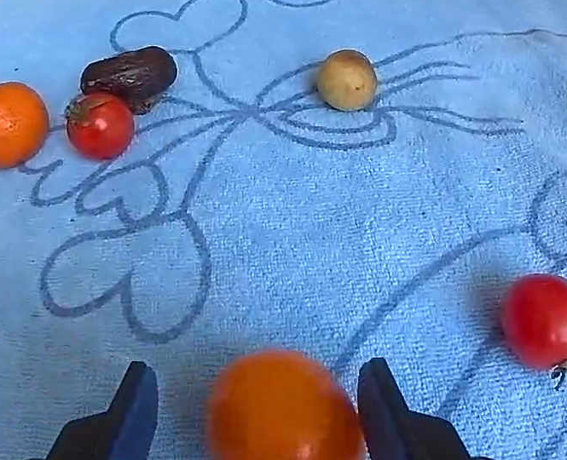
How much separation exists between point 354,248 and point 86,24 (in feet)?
0.710

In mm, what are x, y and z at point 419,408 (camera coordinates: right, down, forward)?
(38, 49, 137)

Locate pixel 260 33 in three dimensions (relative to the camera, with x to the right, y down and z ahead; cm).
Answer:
(-1.1, -10.2, 25.8)

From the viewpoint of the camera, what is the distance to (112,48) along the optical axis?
259 millimetres

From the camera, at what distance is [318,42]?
0.252 meters

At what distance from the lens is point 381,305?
15.9cm

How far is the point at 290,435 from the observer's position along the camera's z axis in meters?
0.102

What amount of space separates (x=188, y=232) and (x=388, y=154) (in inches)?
3.24

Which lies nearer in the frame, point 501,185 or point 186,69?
point 501,185

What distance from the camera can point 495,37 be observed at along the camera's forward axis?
24.9cm

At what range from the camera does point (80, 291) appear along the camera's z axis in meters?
0.166

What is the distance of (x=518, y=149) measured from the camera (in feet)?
0.642

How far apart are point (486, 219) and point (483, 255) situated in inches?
0.63

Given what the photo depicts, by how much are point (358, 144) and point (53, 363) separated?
13.8 centimetres

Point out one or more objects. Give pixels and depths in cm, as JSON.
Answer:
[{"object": "blurred orange", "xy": [284, 434], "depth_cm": 10.2}, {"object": "blue towel", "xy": [348, 232], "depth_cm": 17.8}]

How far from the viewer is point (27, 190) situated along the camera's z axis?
197 mm

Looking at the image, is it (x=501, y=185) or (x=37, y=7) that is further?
(x=37, y=7)
